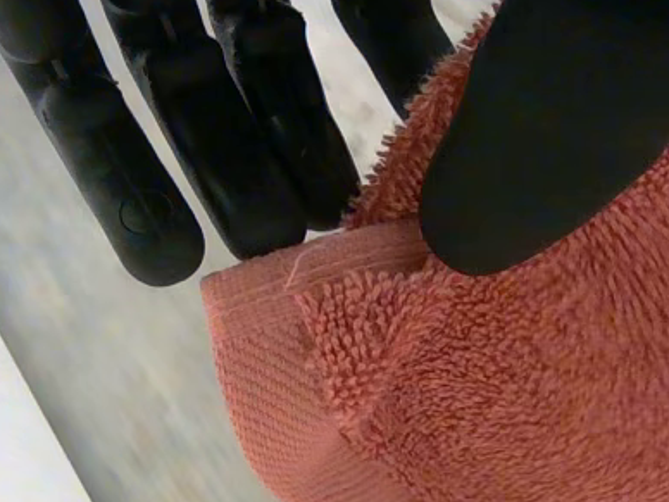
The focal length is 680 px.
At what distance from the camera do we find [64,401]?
0.647 meters

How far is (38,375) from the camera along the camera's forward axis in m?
0.667

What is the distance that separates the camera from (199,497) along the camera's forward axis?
0.571 metres

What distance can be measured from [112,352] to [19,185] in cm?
25.7

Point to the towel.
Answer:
[616, 442]

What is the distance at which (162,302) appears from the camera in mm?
654

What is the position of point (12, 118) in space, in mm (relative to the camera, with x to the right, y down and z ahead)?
(-386, -159, 818)

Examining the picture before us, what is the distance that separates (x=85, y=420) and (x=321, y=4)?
1.604 feet

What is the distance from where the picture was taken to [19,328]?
0.697 meters

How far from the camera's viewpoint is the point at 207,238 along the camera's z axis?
66.6 centimetres

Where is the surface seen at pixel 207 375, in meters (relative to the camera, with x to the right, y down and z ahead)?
(-0.114, 0.113, 0.610)

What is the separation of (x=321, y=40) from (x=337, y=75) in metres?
0.050

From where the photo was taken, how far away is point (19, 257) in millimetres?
732

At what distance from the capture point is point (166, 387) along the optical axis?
2.029ft
